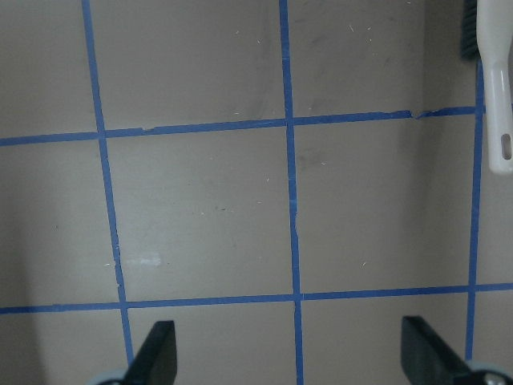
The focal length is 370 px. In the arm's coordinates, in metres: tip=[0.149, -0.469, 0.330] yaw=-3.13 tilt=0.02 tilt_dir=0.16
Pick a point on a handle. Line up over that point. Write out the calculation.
Handle: at (498, 94)
Going straight down, the gripper lands at: (274, 210)
Offset right in the picture: about 0.243 m
Offset up in the picture: about 0.133 m
Picture right, in the arm's axes = (cos(yaw), sin(yaw)) = (cos(-3.13), sin(-3.13)) = (-1.000, -0.012)
Picture up, in the arm's axes = (-sin(yaw), cos(yaw)) = (0.012, -1.000)
Move = offset right * picture right + offset up * picture up = 0.243 * (-1.000, -0.012) + 0.133 * (0.012, -1.000) = (-0.241, -0.136) m
Target = tip + move = (0.149, -0.469) + (-0.241, -0.136) = (-0.092, -0.605) m
Distance to move = sqrt((-0.241)^2 + (-0.136)^2) = 0.277 m
Lined up before moving (within 0.02 m)? 0.277 >= 0.02, so no
